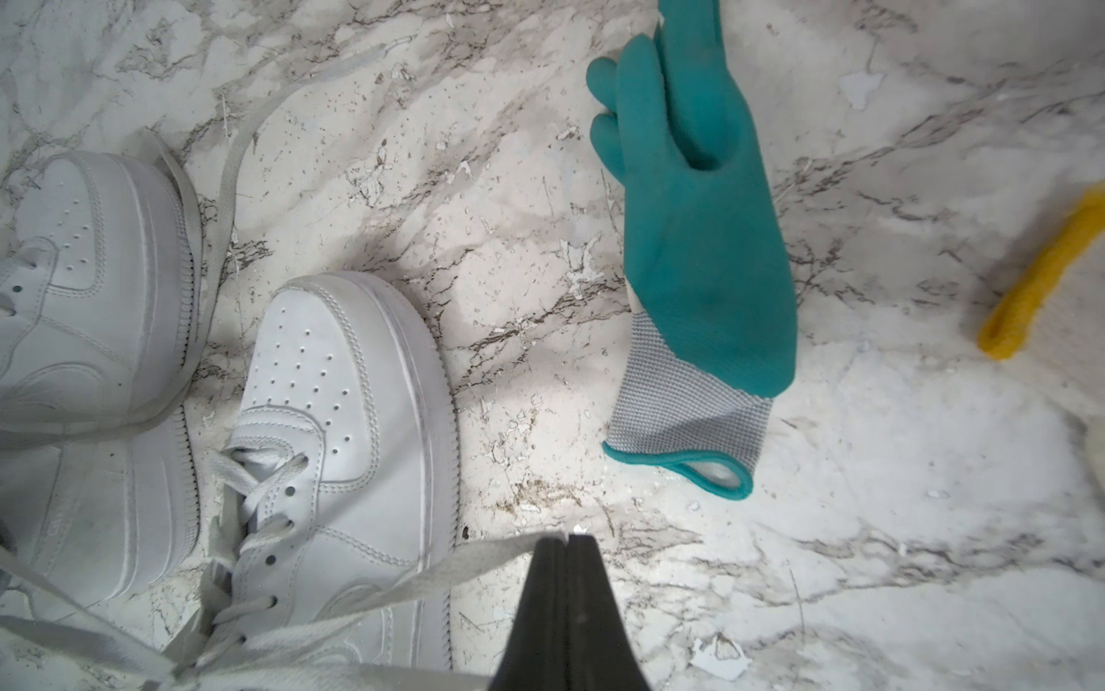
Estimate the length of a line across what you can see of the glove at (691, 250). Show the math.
True size ≈ 6.0 cm
Opposite edges: (624, 253), (785, 246)
Size in pixels = √((785 - 624)² + (253 - 246)²) = 161 px
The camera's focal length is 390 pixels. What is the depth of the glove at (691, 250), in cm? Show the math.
Depth = focal length × true size / size in pixels = 390 × 6.0 / 161 = 14.5 cm
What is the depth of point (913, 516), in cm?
15.9
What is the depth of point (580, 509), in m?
0.200
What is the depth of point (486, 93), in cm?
21.2
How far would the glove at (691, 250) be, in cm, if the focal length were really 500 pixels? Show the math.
Depth = focal length × true size / size in pixels = 500 × 6.0 / 161 = 18.6 cm
